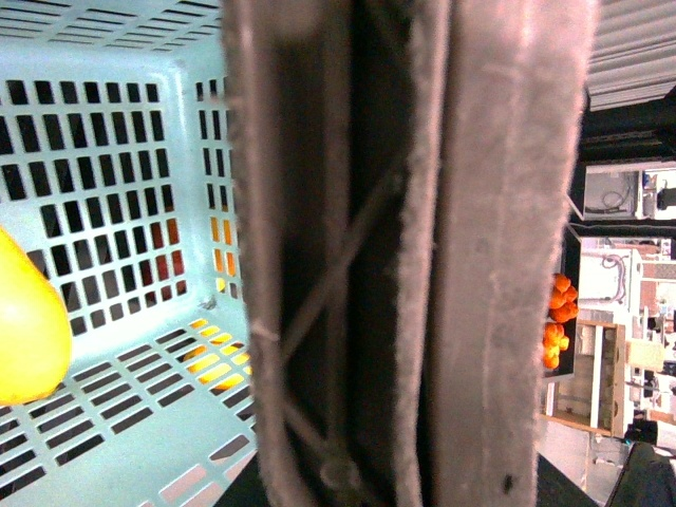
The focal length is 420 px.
the surface at x=119, y=323 range from camera - 0.321 m
depth of the surface at x=22, y=409 - 0.259 m
depth at the surface at x=87, y=163 - 0.281 m
camera depth of the surface at x=24, y=453 - 0.236 m
line length the surface at x=24, y=453 to the surface at x=87, y=163 - 0.180 m
distance from camera to the surface at x=142, y=95 - 0.292 m
